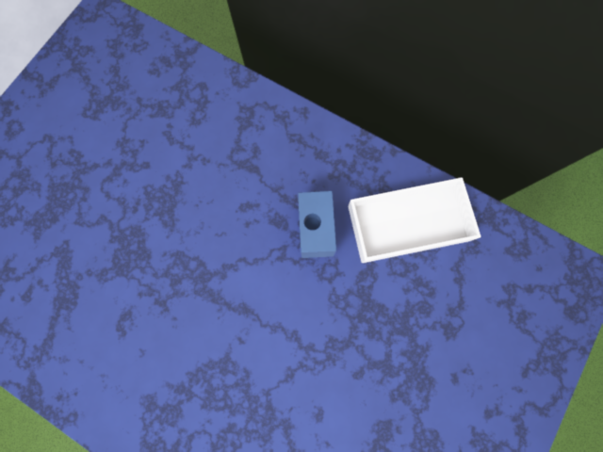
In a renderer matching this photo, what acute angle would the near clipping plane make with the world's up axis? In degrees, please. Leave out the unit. 78
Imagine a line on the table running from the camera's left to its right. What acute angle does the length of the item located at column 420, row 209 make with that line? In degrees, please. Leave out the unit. 11
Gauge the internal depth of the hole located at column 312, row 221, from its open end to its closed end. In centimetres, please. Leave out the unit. 2.2
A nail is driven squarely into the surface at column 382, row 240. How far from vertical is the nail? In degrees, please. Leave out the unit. 0
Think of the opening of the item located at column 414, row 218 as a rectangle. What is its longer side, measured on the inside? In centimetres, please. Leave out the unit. 15.8
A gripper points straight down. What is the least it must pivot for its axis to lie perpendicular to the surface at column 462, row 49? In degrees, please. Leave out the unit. 90
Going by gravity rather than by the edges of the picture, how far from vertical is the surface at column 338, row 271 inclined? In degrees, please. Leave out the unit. 90
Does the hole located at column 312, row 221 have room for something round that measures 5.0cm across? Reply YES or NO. NO.
